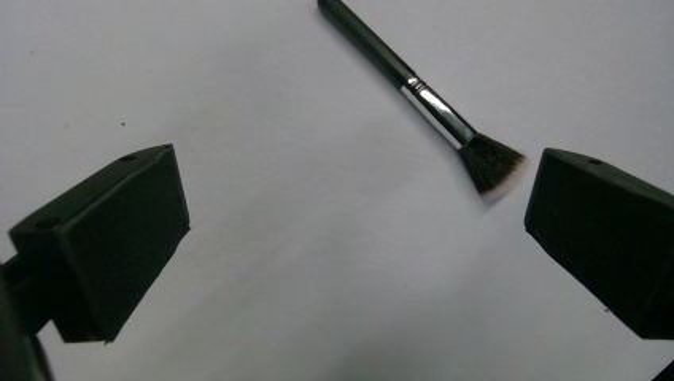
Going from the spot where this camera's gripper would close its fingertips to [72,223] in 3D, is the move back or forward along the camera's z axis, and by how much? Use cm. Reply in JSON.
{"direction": "back", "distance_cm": 5.2}

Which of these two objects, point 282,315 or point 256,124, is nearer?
point 282,315

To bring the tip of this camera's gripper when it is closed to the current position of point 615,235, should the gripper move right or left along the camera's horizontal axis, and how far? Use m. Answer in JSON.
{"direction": "right", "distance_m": 0.050}

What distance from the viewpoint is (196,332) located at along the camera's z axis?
0.513 feet

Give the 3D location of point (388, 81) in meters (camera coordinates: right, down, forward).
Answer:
(0.029, -0.061, 0.194)

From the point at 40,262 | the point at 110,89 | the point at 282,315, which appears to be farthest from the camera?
the point at 110,89

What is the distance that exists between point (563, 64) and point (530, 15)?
37mm

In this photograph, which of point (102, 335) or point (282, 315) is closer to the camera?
point (102, 335)

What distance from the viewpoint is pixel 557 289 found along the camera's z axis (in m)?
0.171

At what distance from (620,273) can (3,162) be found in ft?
0.802

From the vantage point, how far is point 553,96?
0.198 metres

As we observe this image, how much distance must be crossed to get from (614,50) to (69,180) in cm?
31.3

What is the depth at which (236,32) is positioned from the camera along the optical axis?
0.195m

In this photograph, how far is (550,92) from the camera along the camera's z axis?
0.649ft

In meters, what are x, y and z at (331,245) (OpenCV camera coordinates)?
(-0.003, 0.027, 0.170)

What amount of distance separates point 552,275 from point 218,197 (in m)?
0.172

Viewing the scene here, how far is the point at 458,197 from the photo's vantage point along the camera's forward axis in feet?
0.590

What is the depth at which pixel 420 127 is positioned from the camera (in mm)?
188

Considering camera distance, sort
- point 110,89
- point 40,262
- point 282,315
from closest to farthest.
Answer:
point 40,262 → point 282,315 → point 110,89

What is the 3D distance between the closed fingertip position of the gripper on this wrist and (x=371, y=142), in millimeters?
81

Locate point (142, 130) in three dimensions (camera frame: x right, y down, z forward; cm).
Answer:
(-10.1, -3.1, 17.8)

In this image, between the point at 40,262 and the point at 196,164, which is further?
the point at 196,164

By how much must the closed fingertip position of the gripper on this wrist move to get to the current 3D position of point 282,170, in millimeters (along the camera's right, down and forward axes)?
(-33, -6, 70)

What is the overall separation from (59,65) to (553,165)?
233 mm

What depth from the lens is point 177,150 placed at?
177mm

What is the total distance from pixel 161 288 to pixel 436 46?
19.5 cm

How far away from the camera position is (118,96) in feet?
0.597
